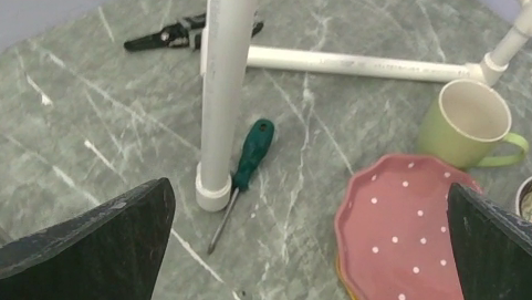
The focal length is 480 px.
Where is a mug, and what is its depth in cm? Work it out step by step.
Pixel: (445, 136)
Opposite edges: (428, 108), (528, 148)
Size in the image = √((528 − 428)² + (148 − 108)²) = 108 px
Real size ≈ 11.8 cm
Distance from the camera = focal length × real size ÷ size in the image = 480 × 11.8 ÷ 108 = 52.4 cm
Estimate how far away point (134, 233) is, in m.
0.12
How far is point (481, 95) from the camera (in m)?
0.53
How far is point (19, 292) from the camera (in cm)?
7.6
